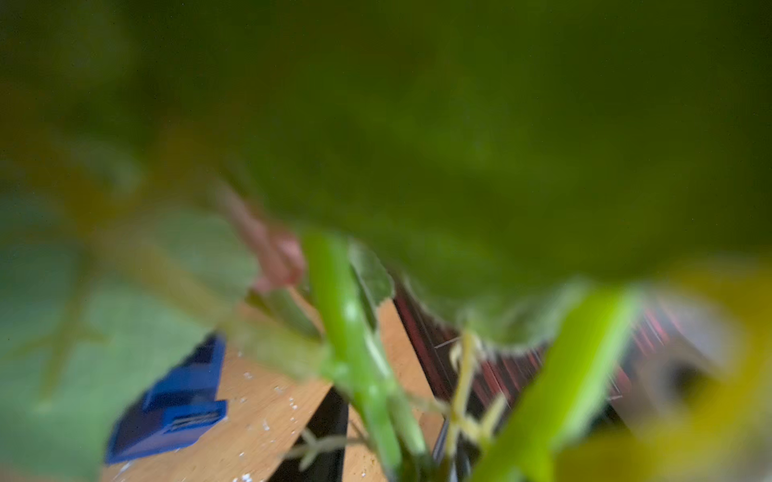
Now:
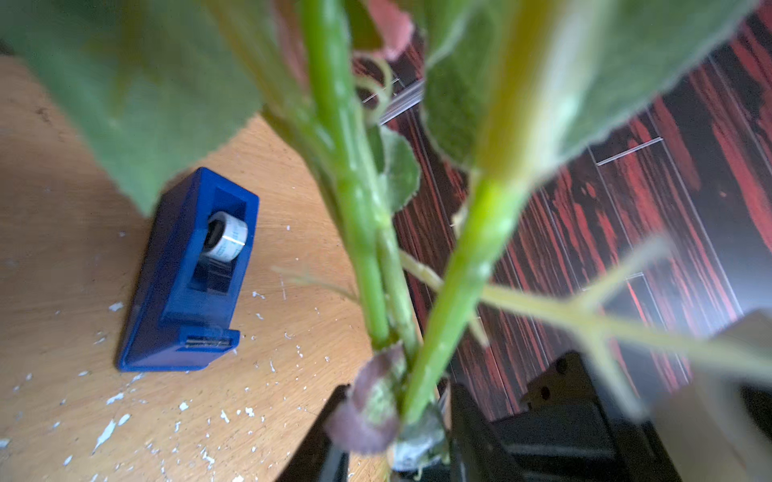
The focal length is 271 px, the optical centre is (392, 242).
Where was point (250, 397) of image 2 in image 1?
[245, 462]
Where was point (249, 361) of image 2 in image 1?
[241, 424]
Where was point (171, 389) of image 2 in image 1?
[161, 471]
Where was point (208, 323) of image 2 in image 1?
[194, 398]
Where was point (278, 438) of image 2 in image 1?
out of view
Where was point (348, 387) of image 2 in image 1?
moved
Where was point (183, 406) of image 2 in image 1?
out of view
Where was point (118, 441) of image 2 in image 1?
out of view
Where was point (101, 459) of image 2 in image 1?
out of view
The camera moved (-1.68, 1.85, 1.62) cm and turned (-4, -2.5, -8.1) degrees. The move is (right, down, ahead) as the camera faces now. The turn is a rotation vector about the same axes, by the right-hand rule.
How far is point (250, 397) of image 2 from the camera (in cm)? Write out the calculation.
Same point in image 1: (245, 462)
Lens distortion: small, but non-square pixels can throw off triangulation
Estimated depth: about 27.7 cm
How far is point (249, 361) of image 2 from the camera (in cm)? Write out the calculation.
Same point in image 1: (241, 424)
Lens distortion: small, but non-square pixels can throw off triangulation
Estimated depth: about 28.8 cm
